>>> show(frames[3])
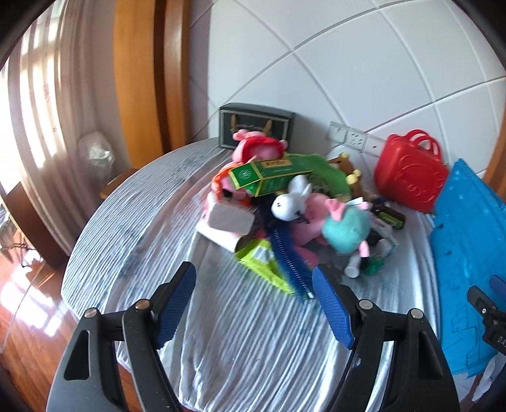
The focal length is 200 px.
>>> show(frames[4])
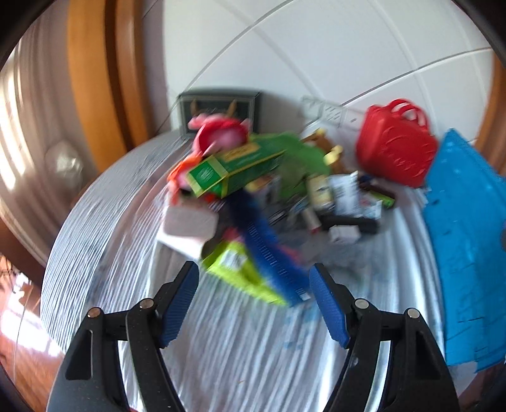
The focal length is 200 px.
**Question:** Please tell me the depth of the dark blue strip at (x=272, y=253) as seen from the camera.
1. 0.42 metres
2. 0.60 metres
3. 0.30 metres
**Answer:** 3.

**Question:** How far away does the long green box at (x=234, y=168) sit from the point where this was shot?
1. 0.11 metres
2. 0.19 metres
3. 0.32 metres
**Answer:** 3.

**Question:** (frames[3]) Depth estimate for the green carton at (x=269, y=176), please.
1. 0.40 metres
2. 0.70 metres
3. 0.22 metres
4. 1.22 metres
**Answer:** 1.

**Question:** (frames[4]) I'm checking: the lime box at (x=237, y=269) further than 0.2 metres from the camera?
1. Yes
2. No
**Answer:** 1.

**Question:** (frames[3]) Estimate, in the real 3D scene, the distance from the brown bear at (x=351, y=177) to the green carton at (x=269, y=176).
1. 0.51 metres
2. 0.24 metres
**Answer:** 2.

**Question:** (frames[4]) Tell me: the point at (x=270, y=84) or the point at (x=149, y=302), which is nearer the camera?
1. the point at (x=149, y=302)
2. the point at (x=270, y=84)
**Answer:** 1.

